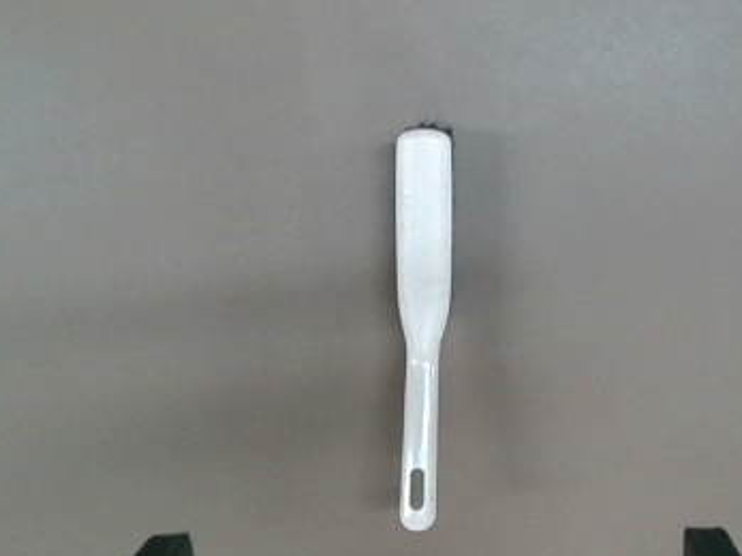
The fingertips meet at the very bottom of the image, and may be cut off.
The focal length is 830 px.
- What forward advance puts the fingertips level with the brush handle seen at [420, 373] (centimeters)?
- roughly 41.1 centimeters
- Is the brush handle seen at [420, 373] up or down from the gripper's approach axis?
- down
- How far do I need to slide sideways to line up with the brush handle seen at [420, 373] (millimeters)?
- 38 millimeters to the left
